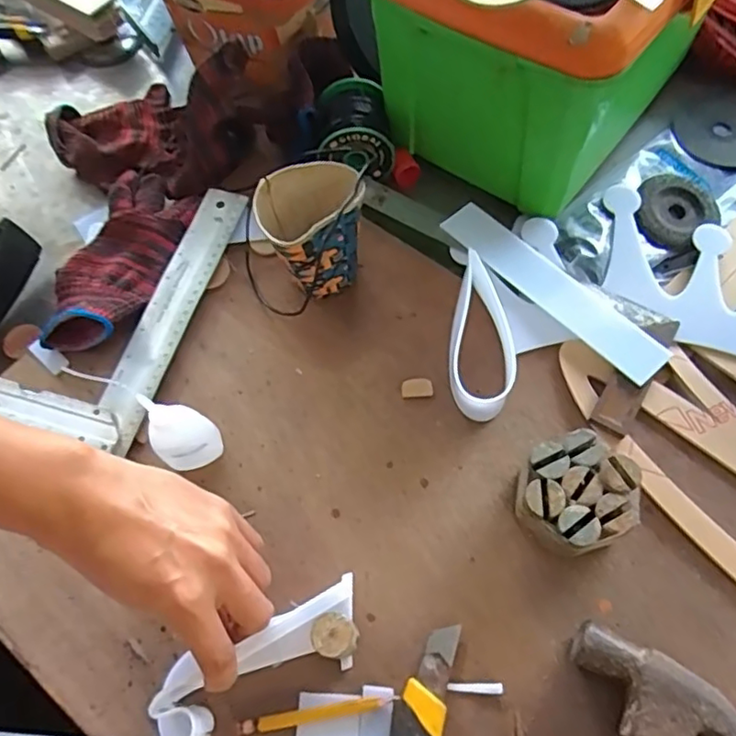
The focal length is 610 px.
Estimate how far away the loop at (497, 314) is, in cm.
48.1
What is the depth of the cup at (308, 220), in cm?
48.7
